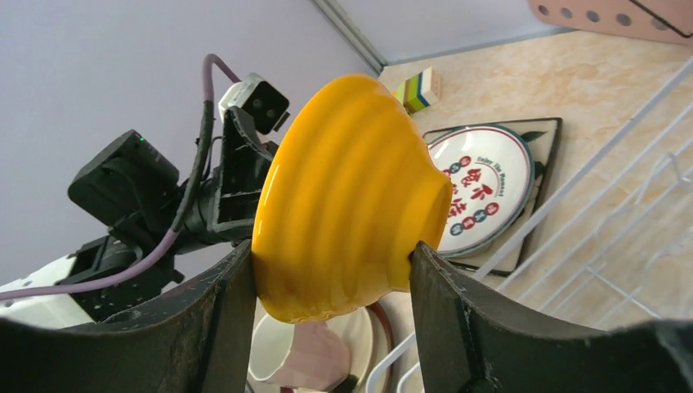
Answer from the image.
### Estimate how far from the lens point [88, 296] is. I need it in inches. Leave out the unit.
11.6

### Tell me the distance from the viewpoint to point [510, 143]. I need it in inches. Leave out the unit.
17.3

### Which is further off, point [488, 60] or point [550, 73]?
point [488, 60]

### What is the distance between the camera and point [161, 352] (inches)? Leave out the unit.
2.5

